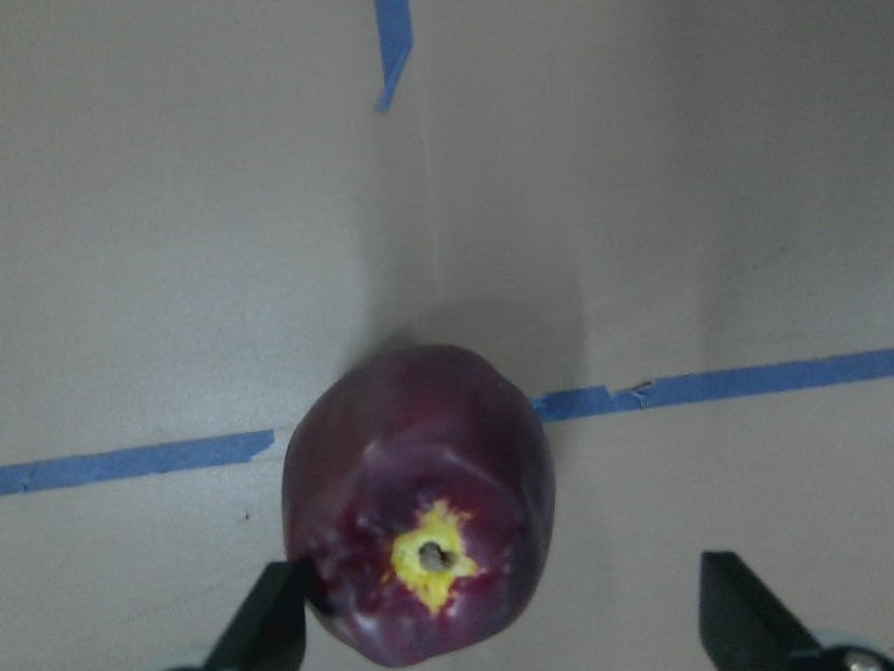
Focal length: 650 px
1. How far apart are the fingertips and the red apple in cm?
3.4
